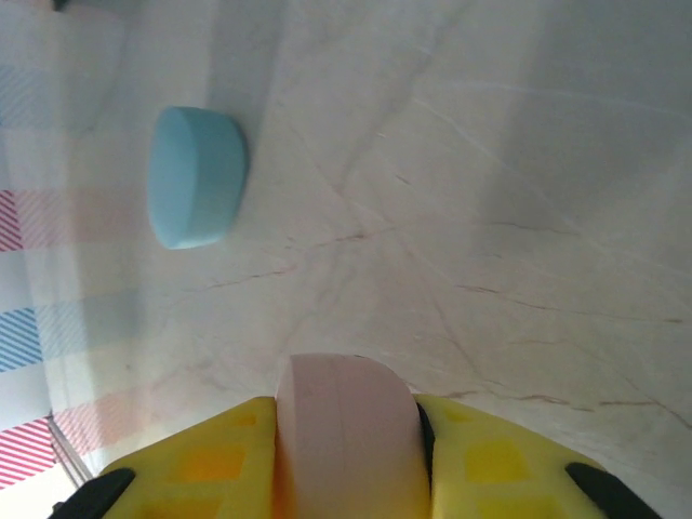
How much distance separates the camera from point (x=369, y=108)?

Roughly 123 mm.

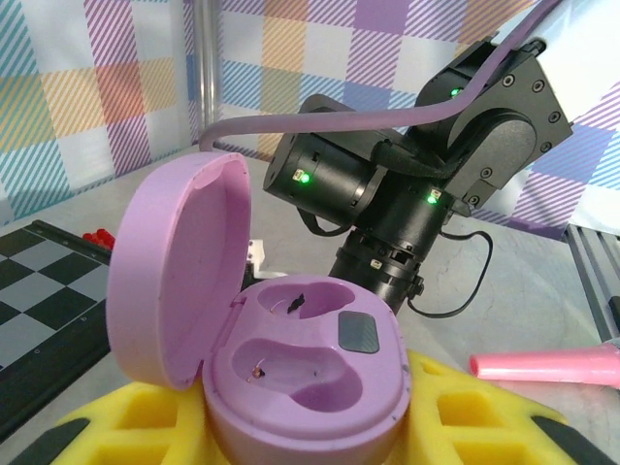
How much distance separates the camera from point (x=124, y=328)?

Roughly 51 mm.

